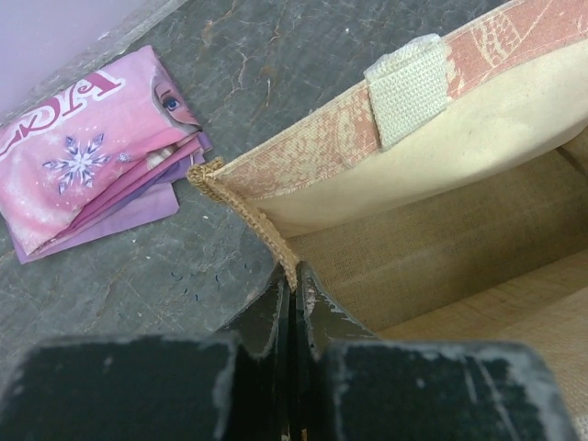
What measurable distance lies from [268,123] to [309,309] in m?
0.332

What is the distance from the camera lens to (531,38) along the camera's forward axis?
0.545ft

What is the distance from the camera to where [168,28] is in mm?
423

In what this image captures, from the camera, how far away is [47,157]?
35.5cm

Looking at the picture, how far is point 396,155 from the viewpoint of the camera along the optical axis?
0.540 ft

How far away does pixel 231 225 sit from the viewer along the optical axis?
37.7 cm

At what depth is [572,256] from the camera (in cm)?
35.4

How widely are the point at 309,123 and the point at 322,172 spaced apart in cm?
2.2

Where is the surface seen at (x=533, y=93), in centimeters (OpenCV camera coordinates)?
(12.1, -6.6, 18.4)

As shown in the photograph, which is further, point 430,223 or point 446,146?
point 430,223

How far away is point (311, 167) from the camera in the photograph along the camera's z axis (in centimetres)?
14.7

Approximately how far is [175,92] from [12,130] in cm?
17.6

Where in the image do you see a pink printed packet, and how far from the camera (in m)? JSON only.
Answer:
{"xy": [92, 156], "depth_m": 0.355}

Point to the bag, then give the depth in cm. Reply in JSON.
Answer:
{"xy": [441, 248], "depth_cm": 36.3}

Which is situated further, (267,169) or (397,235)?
(397,235)

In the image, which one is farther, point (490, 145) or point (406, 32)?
point (406, 32)

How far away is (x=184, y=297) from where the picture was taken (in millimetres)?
365

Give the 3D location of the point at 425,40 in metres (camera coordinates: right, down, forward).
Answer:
(0.052, -0.073, 0.146)
